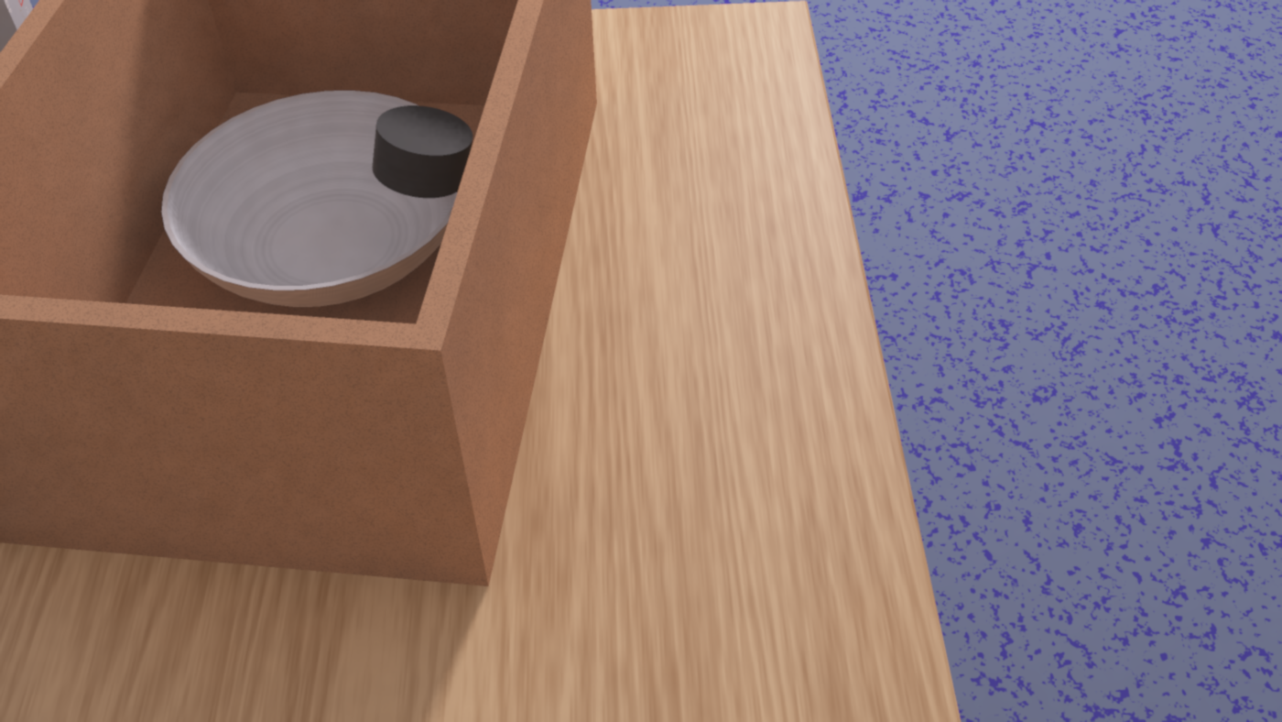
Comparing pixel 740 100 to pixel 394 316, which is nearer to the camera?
pixel 394 316

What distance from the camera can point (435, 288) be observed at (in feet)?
1.743

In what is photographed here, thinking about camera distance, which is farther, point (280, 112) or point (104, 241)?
point (280, 112)

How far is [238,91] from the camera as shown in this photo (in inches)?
35.33

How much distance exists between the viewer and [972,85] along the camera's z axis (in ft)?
6.638

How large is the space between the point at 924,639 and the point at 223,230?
46.6 cm

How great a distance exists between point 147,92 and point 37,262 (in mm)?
151

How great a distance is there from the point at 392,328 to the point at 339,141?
344mm

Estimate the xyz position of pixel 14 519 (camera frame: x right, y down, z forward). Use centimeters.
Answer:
(-30.5, 7.7, 64.0)

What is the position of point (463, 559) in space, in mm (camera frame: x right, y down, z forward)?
(-84, 94, 620)

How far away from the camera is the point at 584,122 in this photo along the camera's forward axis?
836 millimetres

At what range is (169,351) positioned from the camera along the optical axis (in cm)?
52.8

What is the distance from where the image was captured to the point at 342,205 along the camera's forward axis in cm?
81.2

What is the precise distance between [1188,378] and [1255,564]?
0.270 meters

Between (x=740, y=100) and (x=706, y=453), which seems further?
(x=740, y=100)

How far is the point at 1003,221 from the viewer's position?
181.8 centimetres

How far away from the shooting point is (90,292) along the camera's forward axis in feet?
2.376
